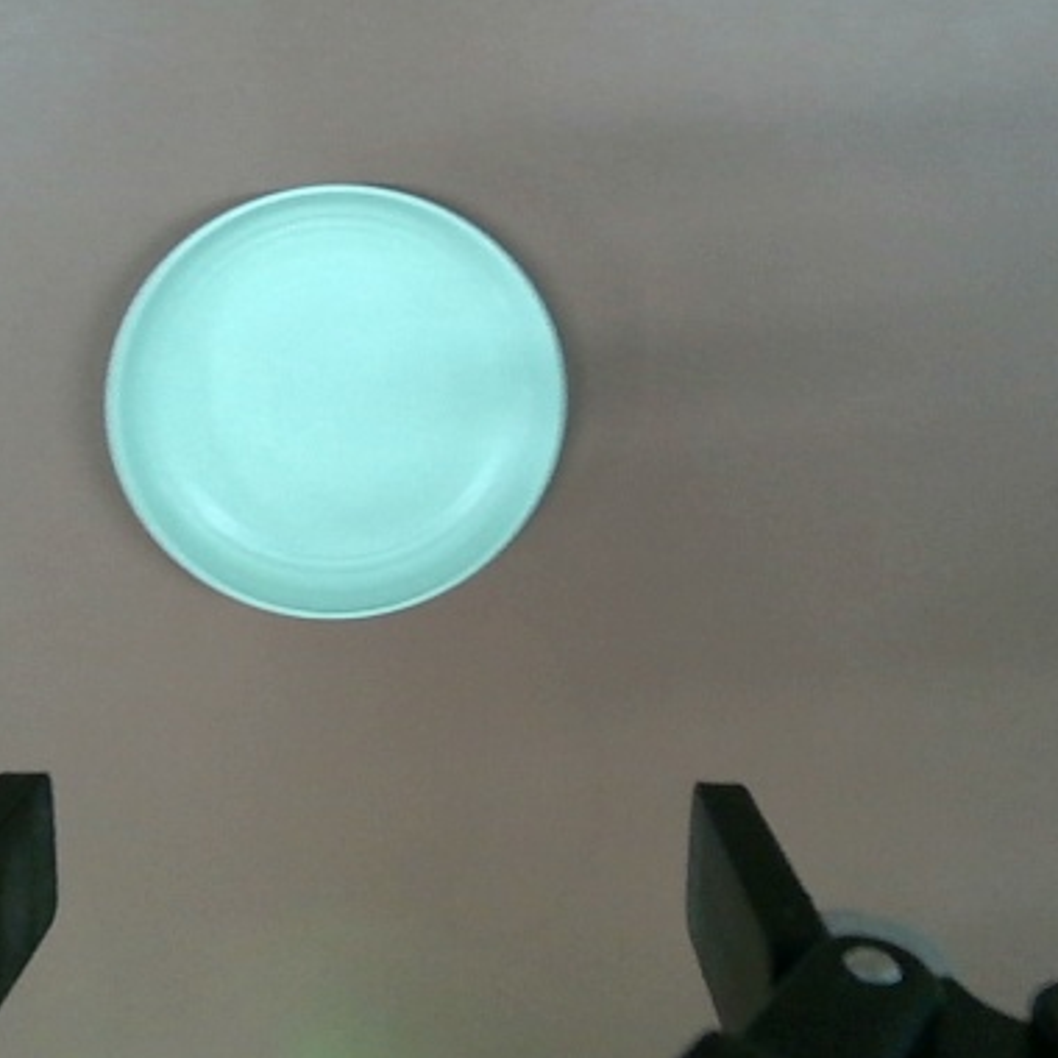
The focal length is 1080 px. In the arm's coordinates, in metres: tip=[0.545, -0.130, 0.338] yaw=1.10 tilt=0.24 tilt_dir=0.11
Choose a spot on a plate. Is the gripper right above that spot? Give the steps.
Plate: pixel (338, 368)
Spot straight below the gripper: (318, 358)
Error right in the image ≈ 0.009 m
Error up in the image ≈ -0.006 m
Image right, in the arm's axes = (cos(yaw), sin(yaw)) = (cos(1.10), sin(1.10)) = (0.454, 0.891)
Image up, in the arm's axes = (-sin(yaw), cos(yaw)) = (-0.891, 0.454)
Move = error right × image right + error up × image up = 0.009 × (0.454, 0.891) + (-0.006) × (-0.891, 0.454) = (0.009, 0.005) m
New position = tip + move = (0.545, -0.130) + (0.009, 0.005) = (0.554, -0.125) m
Length of the move = √(0.009² + 0.005²) = 0.010 m
Lined up (within 0.02 m)? 0.010 < 0.02, so yes
